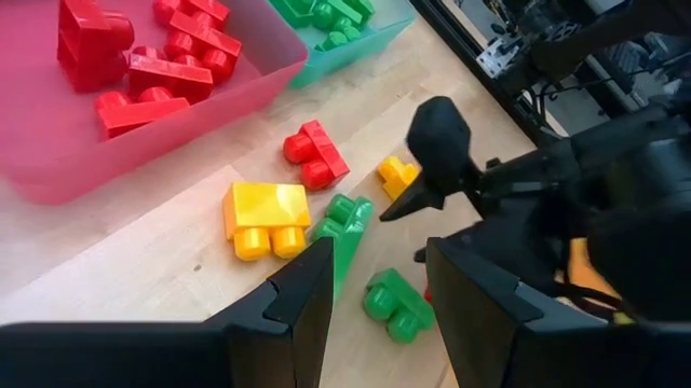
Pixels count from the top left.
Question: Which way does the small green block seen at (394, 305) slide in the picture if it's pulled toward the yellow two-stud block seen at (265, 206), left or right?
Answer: left

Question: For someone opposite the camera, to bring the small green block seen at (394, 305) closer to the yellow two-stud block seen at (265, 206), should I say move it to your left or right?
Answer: right

